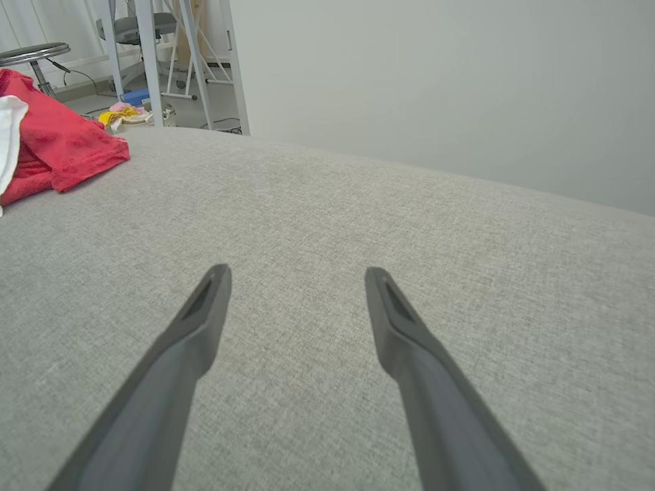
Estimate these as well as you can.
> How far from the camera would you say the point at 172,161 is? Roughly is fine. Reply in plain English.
Roughly 13 in from the viewpoint.
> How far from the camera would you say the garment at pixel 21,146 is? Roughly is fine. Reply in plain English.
Roughly 11 in from the viewpoint.
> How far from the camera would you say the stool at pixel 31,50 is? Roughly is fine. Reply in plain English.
Roughly 46 in from the viewpoint.
